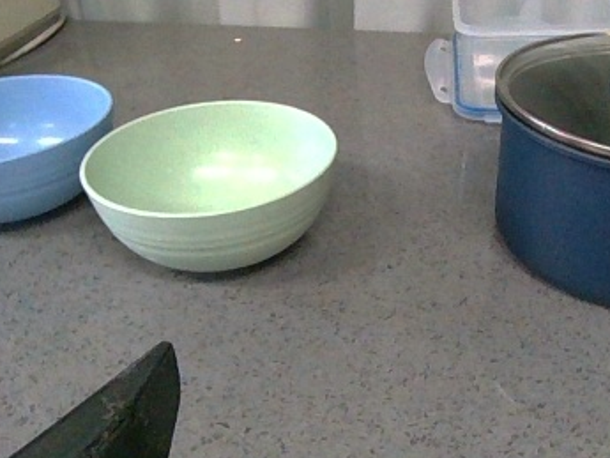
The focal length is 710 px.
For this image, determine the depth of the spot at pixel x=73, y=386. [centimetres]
32.7 centimetres

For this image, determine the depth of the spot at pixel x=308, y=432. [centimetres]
29.1 centimetres

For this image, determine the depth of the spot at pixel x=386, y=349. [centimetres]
32.9 centimetres

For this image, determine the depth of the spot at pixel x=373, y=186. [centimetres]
45.9 centimetres

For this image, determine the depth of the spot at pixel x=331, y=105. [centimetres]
58.2 centimetres

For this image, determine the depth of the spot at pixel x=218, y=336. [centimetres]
34.7 centimetres

